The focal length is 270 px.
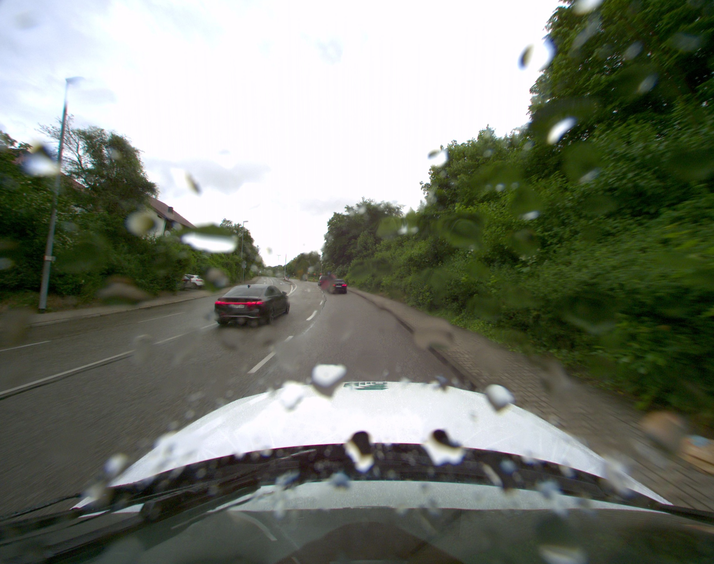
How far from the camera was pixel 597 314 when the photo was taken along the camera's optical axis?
3.65 m

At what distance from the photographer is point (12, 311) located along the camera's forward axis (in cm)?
1054

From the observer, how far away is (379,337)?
7.22m

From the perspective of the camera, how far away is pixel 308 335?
7.63m

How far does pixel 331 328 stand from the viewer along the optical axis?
8.57 metres

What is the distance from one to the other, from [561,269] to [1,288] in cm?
1897

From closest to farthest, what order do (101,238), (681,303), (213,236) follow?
(681,303), (101,238), (213,236)

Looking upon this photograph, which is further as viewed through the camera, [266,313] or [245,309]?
[266,313]

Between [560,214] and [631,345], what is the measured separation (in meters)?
4.36

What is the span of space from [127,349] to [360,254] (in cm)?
4431

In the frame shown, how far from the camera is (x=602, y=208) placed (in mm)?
5292

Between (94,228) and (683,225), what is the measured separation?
22800 mm

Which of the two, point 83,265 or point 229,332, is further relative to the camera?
point 83,265

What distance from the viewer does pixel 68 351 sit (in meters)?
6.00

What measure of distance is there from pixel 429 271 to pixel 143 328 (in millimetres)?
11592

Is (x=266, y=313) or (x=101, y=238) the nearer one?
(x=266, y=313)

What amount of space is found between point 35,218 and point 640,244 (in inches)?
745

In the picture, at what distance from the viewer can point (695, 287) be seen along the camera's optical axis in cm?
259

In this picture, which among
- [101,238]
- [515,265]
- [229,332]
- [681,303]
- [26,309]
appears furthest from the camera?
[101,238]

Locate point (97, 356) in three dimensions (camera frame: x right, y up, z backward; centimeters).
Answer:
(-556, -157, -562)

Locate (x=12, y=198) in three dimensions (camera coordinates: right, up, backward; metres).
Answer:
(-13.44, 3.09, -10.26)

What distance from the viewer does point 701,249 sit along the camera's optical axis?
3.11m

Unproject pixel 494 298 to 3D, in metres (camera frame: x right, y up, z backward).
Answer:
(3.21, -0.43, -6.50)
